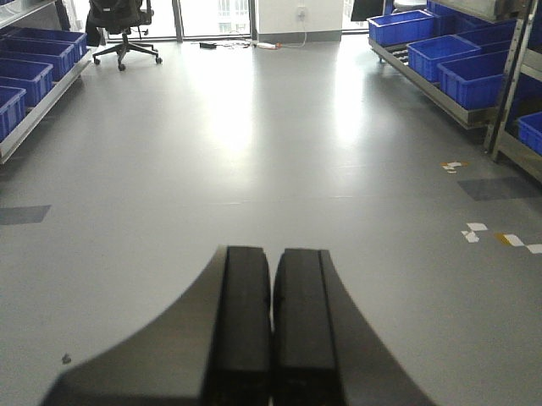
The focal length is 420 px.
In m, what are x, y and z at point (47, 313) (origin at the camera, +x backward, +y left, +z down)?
(-1.364, 0.692, 0.418)

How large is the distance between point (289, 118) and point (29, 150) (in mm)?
1536

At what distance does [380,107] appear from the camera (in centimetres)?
279.7

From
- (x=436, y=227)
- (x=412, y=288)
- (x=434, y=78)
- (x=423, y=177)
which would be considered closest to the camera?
(x=412, y=288)

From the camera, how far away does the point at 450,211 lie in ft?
5.824

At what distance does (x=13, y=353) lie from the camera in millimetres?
1232

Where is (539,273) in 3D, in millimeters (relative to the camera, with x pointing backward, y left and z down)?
(-1455, -959, 309)

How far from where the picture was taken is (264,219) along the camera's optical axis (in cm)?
176.4

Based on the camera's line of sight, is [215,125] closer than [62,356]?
No

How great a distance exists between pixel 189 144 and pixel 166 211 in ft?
2.191

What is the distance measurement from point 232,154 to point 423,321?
132.1cm

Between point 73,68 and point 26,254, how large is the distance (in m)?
1.866

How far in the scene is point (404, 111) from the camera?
272.5 cm

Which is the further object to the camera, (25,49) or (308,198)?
(25,49)

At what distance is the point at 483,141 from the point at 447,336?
135.5cm

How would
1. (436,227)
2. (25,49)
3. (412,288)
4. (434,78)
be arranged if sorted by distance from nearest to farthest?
(412,288), (436,227), (434,78), (25,49)

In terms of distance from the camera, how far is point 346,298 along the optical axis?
97 mm

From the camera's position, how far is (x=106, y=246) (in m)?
1.642

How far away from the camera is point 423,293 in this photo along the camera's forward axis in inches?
54.82

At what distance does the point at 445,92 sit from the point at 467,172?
0.551 metres

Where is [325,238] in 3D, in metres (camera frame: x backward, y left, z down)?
(-1.647, -0.254, 0.215)

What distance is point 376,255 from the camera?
1556 millimetres

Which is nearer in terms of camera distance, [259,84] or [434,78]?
[434,78]
